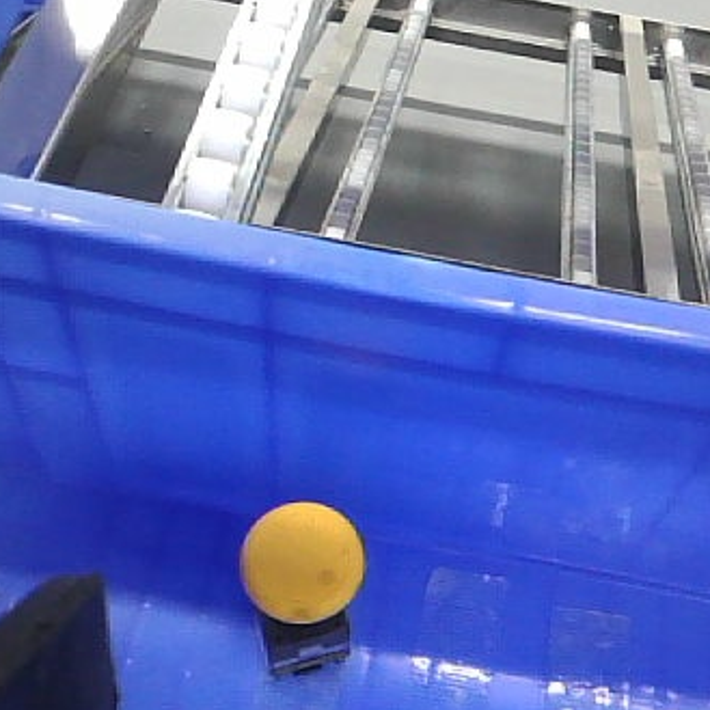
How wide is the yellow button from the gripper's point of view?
0.038 m

